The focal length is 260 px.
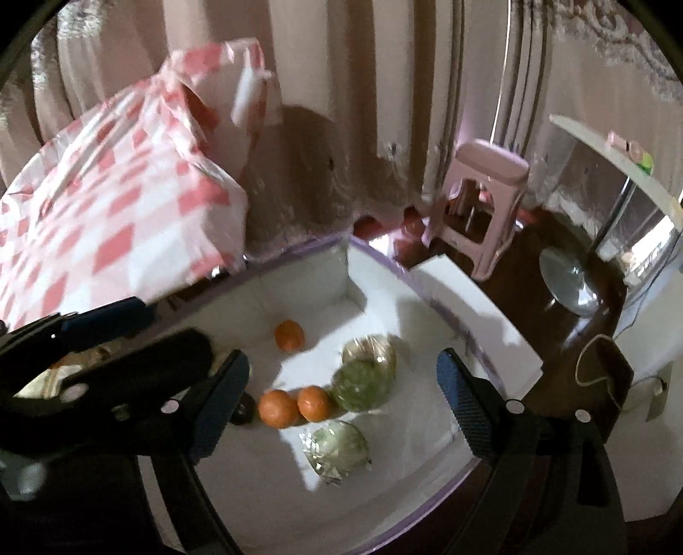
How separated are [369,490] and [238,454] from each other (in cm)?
15.1

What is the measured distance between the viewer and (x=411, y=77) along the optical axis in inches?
23.36

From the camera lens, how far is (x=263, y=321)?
1.003 ft

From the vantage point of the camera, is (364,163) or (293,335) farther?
(364,163)

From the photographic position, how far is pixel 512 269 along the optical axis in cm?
103.1

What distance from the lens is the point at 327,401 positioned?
24.8cm

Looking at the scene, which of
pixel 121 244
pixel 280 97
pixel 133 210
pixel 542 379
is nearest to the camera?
pixel 121 244

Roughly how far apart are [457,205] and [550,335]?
2.438ft

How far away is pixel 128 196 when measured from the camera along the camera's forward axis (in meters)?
0.244

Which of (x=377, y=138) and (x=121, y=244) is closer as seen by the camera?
(x=121, y=244)

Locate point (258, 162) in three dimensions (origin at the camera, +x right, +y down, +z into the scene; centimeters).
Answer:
(-23.4, -33.2, 64.1)

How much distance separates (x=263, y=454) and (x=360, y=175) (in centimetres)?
85.3

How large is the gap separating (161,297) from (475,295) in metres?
0.381

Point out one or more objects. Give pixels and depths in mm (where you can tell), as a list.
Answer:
- wrapped green fruit (361,384): 245 mm
- red-and-white checked bag (119,222)
- wrapped pale fruit (370,349): 277 mm
- pink stool (482,205): 1180 mm

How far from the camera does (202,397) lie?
0.232 ft

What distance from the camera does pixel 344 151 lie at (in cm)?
73.6

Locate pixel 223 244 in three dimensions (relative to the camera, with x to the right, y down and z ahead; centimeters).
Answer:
(-9.6, -3.1, 19.2)

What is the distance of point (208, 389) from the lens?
7.5cm
